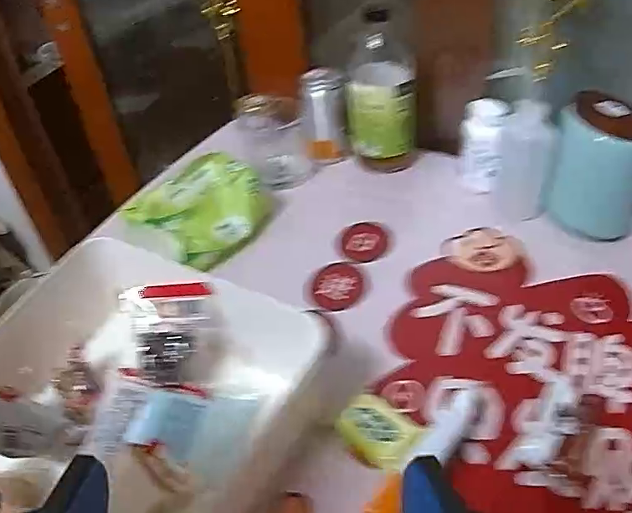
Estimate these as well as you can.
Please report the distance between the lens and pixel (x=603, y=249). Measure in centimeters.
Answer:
49.8
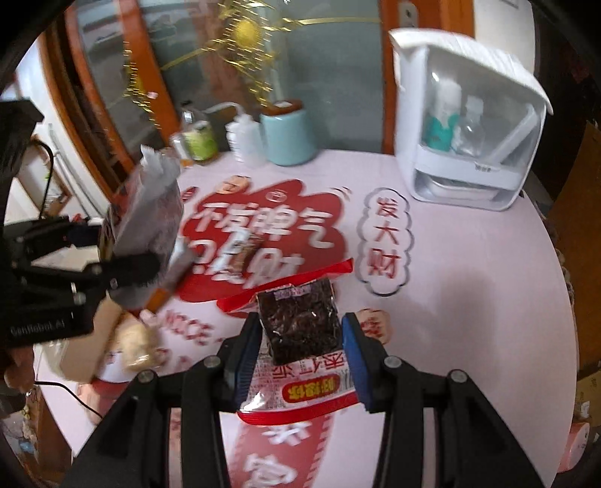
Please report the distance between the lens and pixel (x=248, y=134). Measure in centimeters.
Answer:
44.2
